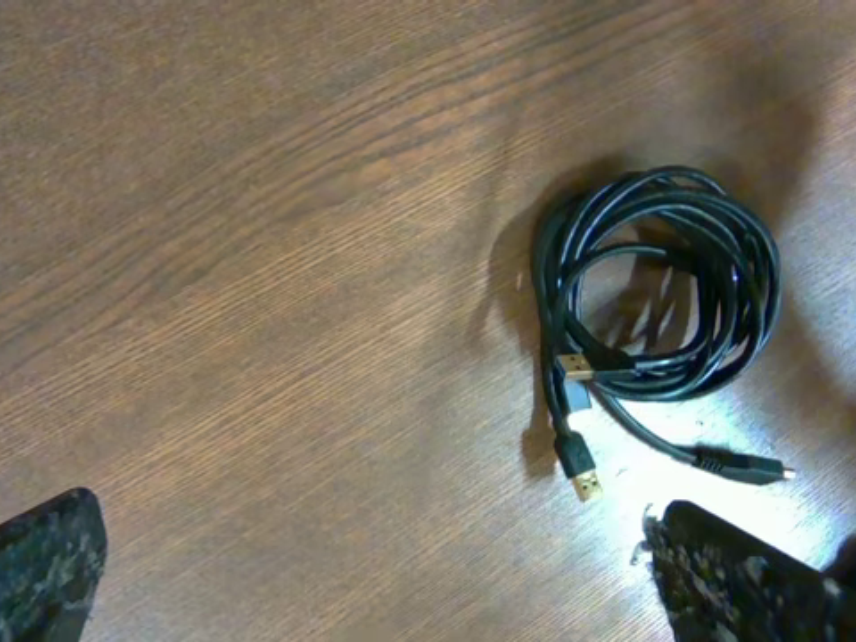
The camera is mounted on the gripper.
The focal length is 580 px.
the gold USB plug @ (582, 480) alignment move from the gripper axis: Right: 3.6 inches, then down: 4.7 inches.
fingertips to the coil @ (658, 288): 10.3 inches.
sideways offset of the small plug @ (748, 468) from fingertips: Right: 7.4 inches.
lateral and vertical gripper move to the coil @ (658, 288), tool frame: Right: 5.6 inches, then down: 1.9 inches.
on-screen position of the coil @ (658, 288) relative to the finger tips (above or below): Above.
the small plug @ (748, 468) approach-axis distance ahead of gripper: 6.5 inches.
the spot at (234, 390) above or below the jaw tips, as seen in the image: Above.
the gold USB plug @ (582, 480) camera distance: 11.0 inches.
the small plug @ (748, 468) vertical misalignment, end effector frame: Down: 5.1 inches.
